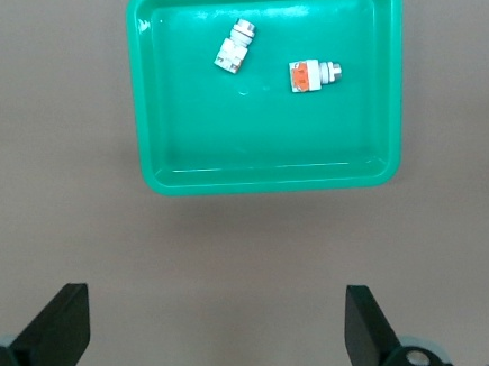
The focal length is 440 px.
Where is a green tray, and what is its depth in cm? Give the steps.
Position in the image: (265, 142)
Edges: (133, 90), (401, 78)
Span in pixels = sqrt((401 - 133)^2 + (90 - 78)^2) = 268 px
Physical span: about 32.8 cm
Depth = focal length * physical span / span in pixels = 440 * 32.8 / 268 = 53.9 cm
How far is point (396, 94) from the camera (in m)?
0.54
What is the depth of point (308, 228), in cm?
60.5
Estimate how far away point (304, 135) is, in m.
0.57
